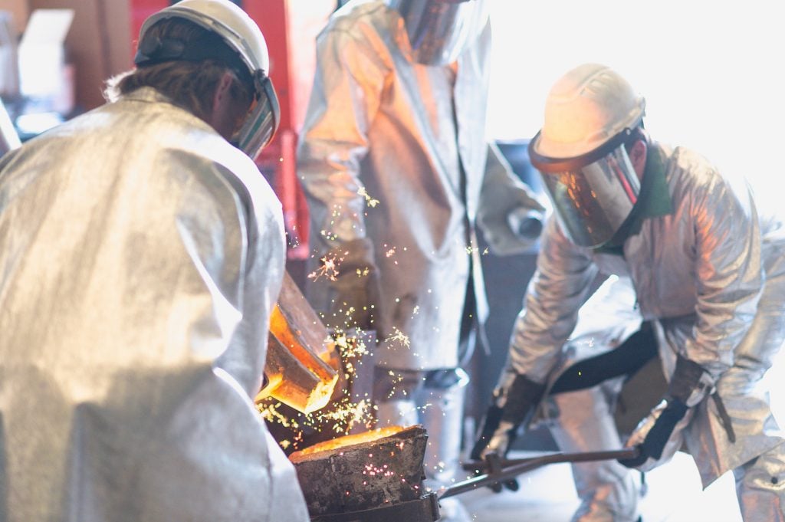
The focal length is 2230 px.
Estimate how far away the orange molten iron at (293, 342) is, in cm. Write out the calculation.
Opposite edges: (286, 271), (263, 400)
True size across the line of sight: about 27.3 cm
Size in the image = sqrt((286 - 263)^2 + (400 - 271)^2) = 131 px
Depth = focal length * true size / size in the image = 2230 * 27.3 / 131 = 464.7 cm
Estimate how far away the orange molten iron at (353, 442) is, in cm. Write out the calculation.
Opposite edges: (290, 459), (399, 426)
True size across the line of sight: about 23.8 cm
Size in the image = sqrt((399 - 290)^2 + (459 - 426)^2) = 114 px
Depth = focal length * true size / size in the image = 2230 * 23.8 / 114 = 465.6 cm
